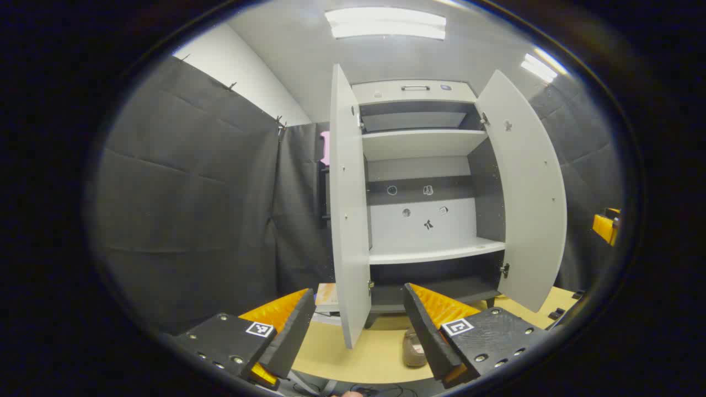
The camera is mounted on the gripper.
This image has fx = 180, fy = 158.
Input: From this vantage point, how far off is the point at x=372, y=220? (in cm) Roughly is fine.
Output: ~83 centimetres.
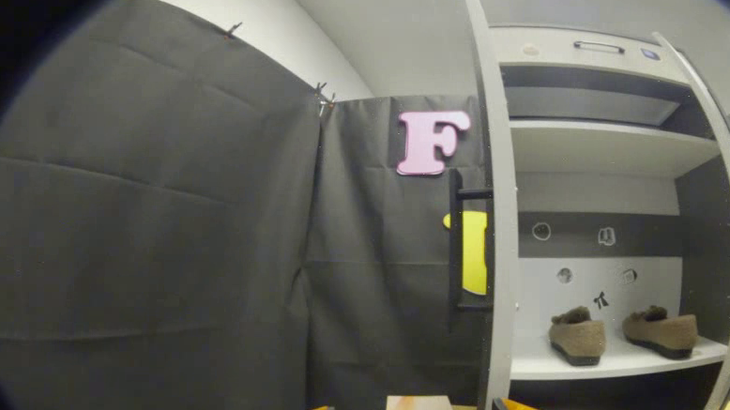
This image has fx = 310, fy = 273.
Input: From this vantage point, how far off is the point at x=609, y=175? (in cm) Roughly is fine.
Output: ~58 centimetres.
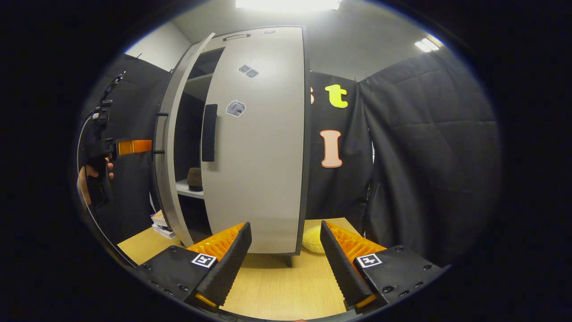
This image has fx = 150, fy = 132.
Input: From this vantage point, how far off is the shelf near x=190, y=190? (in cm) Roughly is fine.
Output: ~40 centimetres.
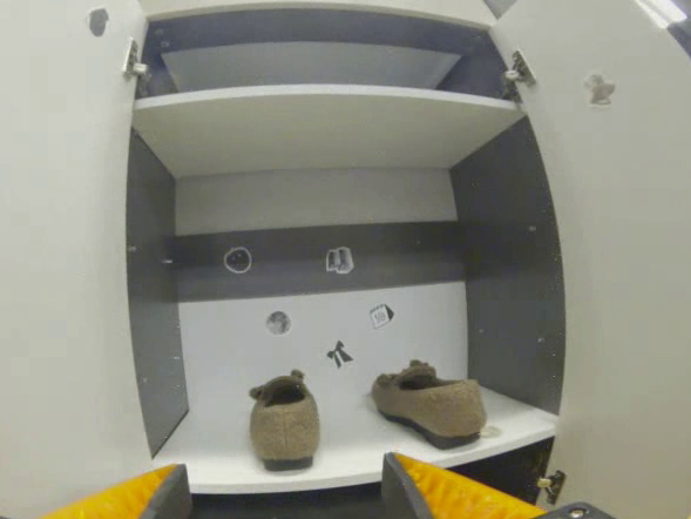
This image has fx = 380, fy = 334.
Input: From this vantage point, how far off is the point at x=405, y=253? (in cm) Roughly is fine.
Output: ~66 centimetres.
